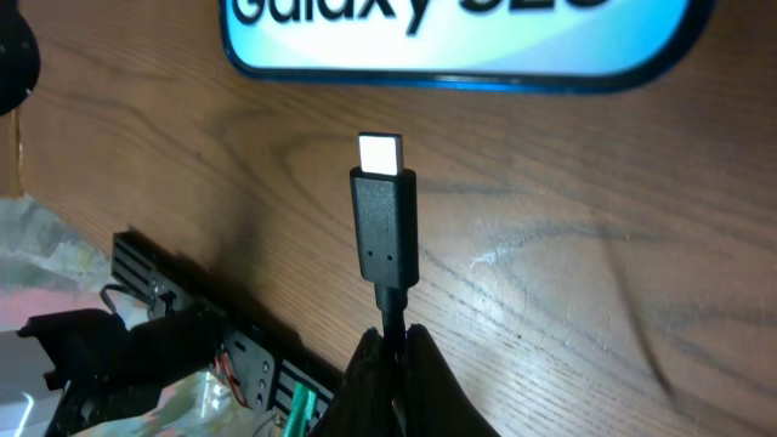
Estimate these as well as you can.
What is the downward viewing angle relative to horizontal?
58°
